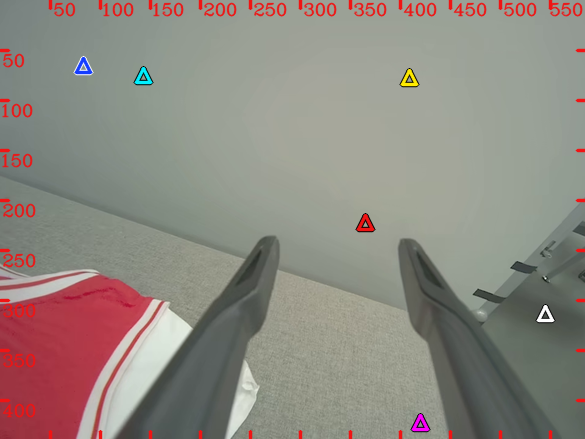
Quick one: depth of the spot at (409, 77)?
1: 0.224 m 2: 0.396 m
2: 0.396 m
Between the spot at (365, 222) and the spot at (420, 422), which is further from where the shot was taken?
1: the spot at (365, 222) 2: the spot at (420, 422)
1: the spot at (365, 222)
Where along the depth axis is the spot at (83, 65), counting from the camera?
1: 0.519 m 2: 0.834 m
1: 0.519 m
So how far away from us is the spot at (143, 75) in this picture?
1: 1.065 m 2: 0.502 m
2: 0.502 m
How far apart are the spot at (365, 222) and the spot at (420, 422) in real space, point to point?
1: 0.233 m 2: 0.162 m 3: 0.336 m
3: 0.336 m
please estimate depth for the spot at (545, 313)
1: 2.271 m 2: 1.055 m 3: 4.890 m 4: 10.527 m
2: 1.055 m
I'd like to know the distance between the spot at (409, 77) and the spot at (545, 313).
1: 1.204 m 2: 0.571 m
1: 1.204 m
